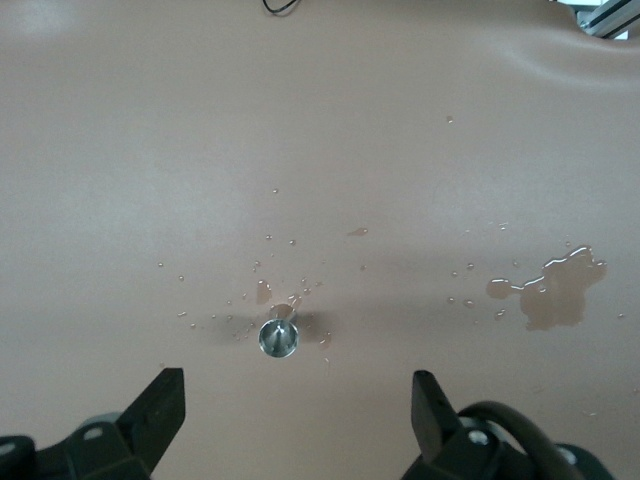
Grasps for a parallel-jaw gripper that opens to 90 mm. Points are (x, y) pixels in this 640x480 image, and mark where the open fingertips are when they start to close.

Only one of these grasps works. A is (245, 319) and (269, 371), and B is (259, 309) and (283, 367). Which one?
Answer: B

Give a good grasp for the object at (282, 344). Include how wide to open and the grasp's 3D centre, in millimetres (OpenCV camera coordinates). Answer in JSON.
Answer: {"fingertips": [[256, 309], [295, 365]], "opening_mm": 89, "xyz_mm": [-60, 120, 498]}

